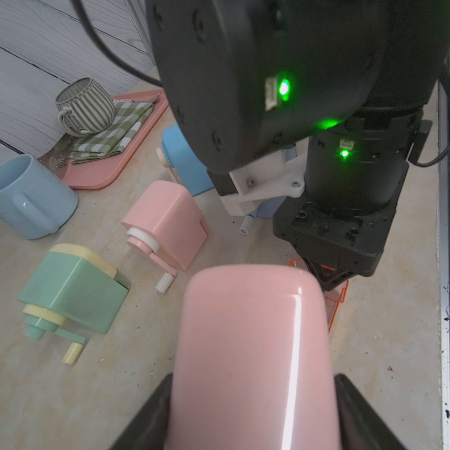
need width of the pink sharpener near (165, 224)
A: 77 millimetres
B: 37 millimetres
A
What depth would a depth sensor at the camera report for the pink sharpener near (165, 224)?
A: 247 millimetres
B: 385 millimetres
A
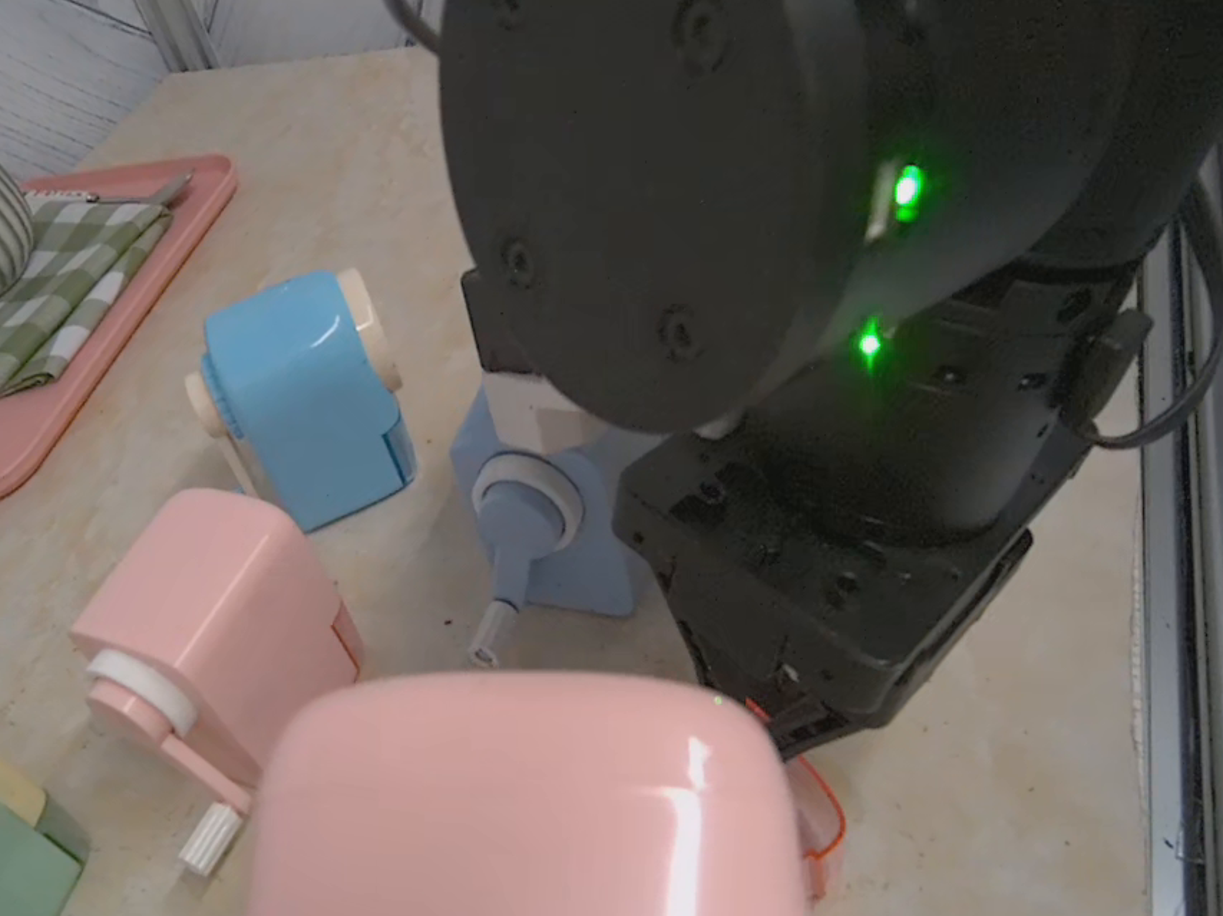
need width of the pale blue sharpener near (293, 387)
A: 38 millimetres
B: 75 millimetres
B
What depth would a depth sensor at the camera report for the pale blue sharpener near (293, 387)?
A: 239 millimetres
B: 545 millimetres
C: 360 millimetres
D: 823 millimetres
C
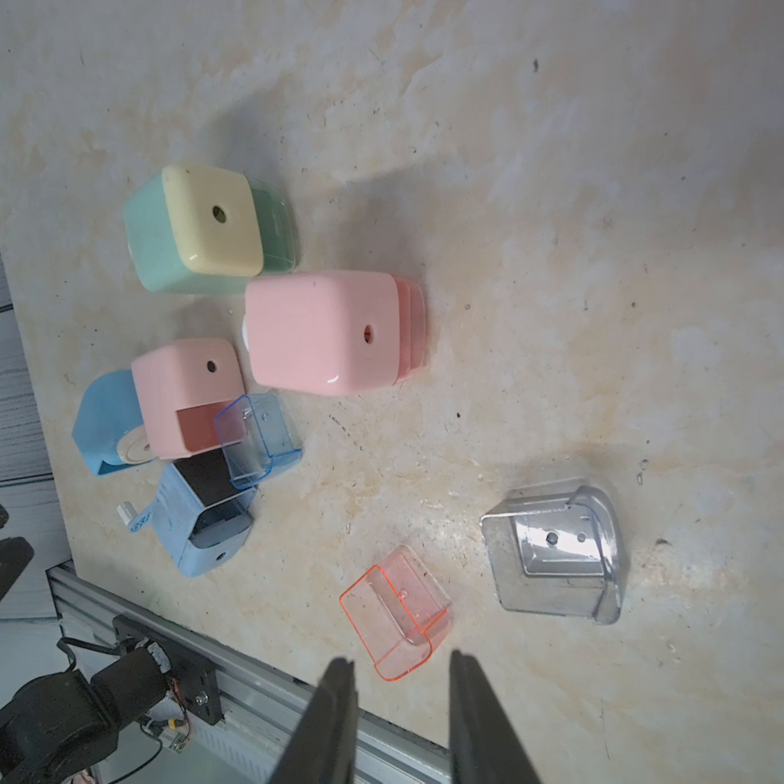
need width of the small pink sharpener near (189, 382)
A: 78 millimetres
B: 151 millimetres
A
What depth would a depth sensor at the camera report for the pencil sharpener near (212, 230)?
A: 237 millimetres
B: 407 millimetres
A
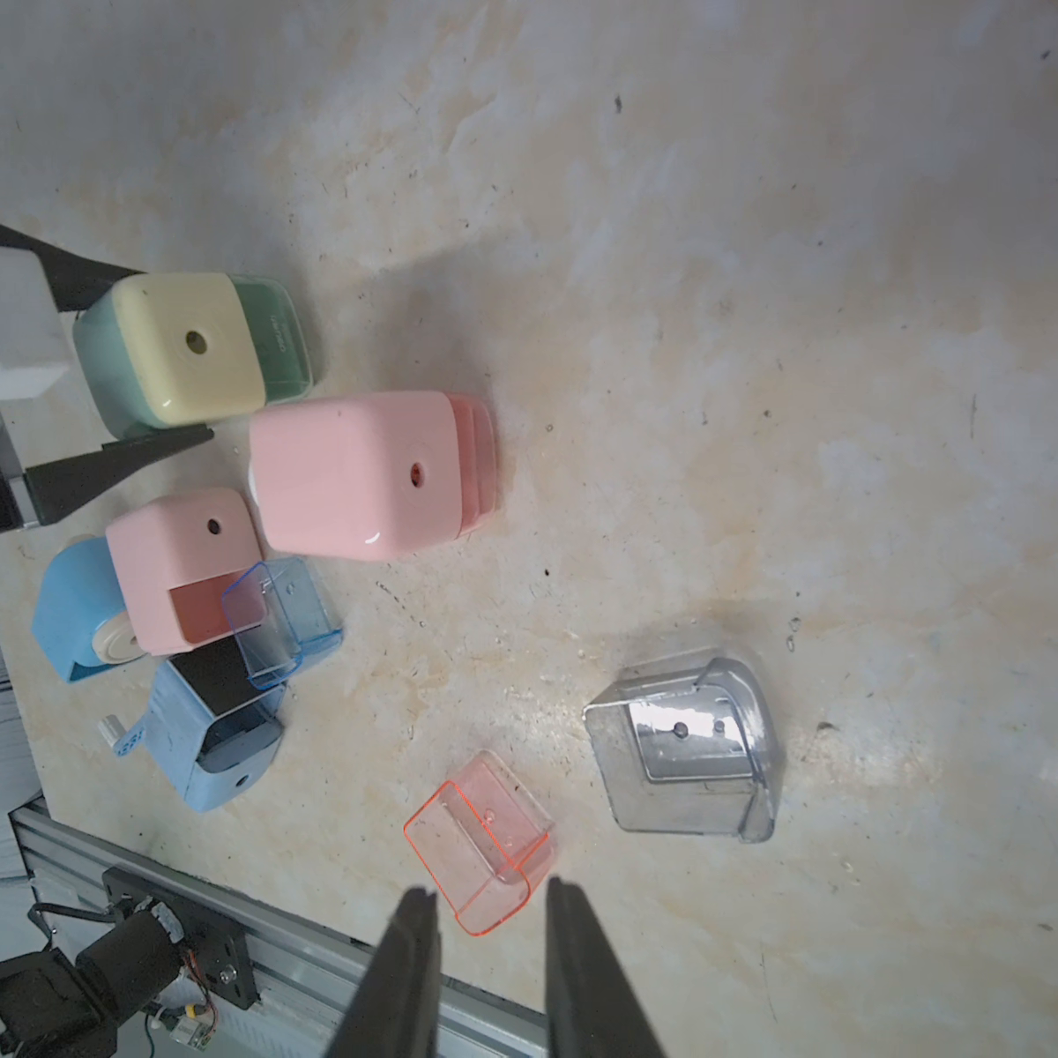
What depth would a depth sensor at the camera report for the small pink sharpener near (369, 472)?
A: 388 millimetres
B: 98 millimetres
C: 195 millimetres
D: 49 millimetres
C
